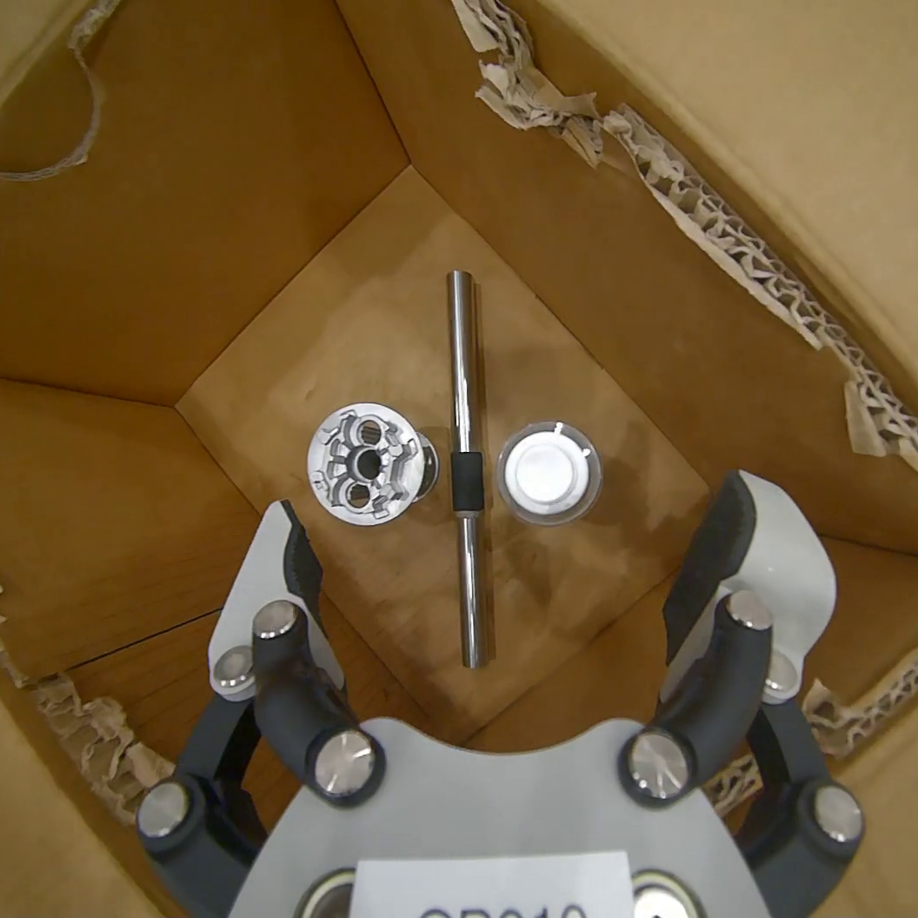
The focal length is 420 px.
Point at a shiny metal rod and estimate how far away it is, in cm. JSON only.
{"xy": [468, 502], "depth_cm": 24.3}
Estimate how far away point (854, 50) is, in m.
0.084
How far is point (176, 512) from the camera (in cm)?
21.6
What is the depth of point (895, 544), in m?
0.121
